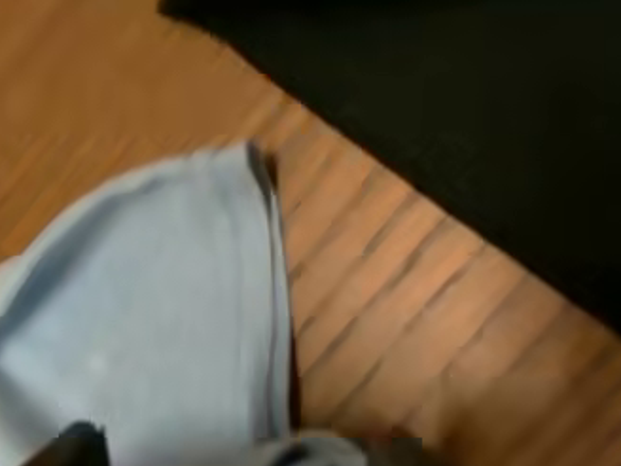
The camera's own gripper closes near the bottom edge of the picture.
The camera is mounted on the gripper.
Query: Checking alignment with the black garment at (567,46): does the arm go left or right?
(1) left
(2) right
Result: 2
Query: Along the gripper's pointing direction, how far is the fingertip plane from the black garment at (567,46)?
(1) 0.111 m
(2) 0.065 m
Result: 2
